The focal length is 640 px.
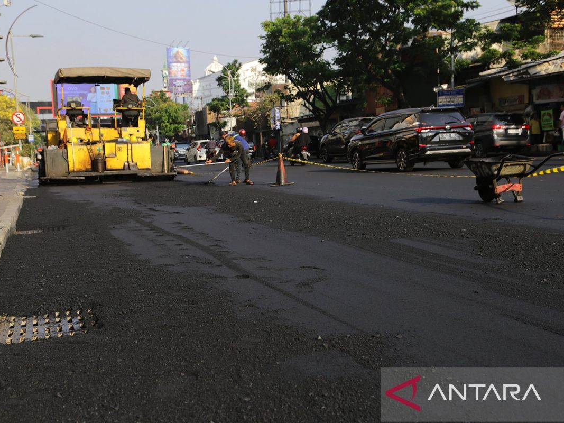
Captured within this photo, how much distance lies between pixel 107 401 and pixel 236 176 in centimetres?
1539

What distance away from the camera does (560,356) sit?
3.54 meters

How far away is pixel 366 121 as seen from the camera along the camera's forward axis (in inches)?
1128

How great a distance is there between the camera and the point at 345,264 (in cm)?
631

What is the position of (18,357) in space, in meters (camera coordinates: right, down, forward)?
(-1.57, 0.87, 3.85)

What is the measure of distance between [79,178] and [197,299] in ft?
52.9

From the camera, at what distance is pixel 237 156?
1799 centimetres

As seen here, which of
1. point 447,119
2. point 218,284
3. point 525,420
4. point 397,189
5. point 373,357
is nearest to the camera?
point 525,420

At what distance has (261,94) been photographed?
2995 inches

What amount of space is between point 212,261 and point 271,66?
41874mm

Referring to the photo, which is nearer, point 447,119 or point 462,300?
point 462,300

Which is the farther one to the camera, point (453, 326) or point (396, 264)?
point (396, 264)

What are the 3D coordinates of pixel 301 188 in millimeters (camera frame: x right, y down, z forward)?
(492, -578, 16186)

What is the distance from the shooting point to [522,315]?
4.32 meters

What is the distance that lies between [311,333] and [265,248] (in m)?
3.30

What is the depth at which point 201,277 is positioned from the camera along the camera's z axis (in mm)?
5928

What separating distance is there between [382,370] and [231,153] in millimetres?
14922

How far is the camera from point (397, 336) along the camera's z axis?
13.1 ft

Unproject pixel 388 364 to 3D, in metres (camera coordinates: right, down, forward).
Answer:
(0.58, 0.83, 3.51)

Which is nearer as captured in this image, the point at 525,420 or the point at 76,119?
the point at 525,420

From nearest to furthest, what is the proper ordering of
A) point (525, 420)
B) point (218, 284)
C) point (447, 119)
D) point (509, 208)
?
point (525, 420) < point (218, 284) < point (509, 208) < point (447, 119)

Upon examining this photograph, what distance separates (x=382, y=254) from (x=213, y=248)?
6.65ft

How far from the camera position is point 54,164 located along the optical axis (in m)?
20.1
